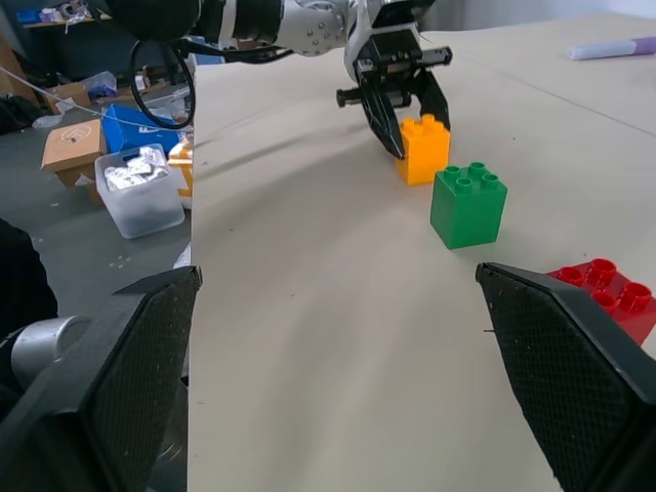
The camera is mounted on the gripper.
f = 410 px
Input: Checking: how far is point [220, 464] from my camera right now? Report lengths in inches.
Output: 6.0 in
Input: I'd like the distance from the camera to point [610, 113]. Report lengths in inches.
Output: 15.2 in
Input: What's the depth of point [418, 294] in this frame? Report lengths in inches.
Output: 8.5 in
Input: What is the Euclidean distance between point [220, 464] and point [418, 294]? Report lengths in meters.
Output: 0.124 m
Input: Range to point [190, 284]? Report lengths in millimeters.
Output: 92 mm
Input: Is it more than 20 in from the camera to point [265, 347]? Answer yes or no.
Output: no
